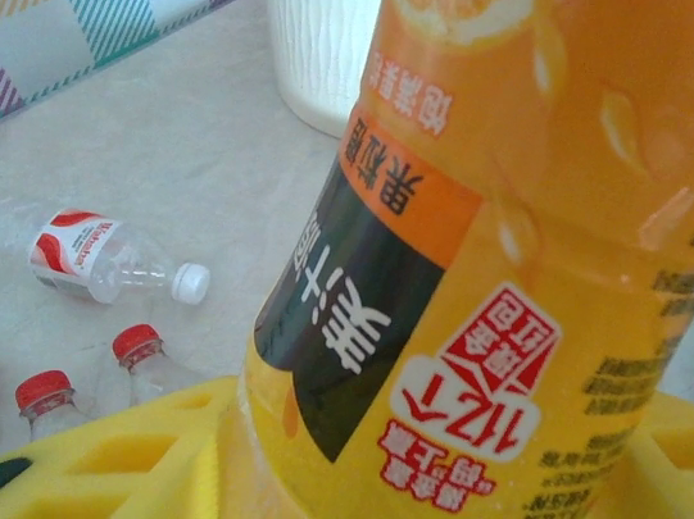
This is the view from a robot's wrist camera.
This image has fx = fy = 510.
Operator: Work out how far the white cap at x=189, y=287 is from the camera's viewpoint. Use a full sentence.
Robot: From where the picture was taken, the white cap at x=189, y=287 is about 39.5 centimeters away.
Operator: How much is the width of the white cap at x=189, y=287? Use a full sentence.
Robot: The real width of the white cap at x=189, y=287 is roughly 2.6 centimeters.
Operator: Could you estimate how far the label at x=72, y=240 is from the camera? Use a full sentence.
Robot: The camera is separated from the label at x=72, y=240 by 37.8 centimeters.
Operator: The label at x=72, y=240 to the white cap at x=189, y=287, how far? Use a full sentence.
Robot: The distance separating the label at x=72, y=240 and the white cap at x=189, y=287 is roughly 9.2 centimeters.
